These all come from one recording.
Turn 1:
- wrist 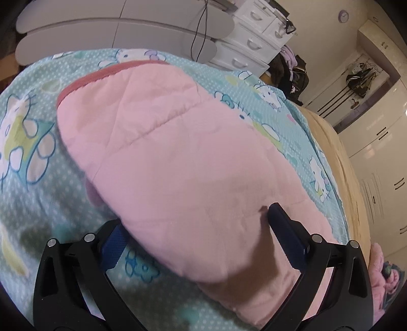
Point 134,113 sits 9.6 centimeters from the camera.
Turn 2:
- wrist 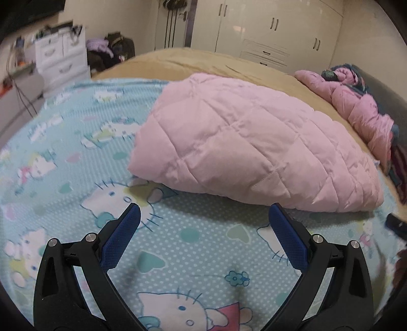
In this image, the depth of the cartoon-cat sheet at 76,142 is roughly 22.1 centimeters.
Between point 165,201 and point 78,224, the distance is 12.0 centimeters.
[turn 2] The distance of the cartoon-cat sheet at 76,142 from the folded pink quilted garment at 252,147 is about 29.7 centimeters.
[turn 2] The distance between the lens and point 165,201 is 18.9 centimeters.
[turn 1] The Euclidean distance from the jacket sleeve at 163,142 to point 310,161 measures 30.7 centimeters.
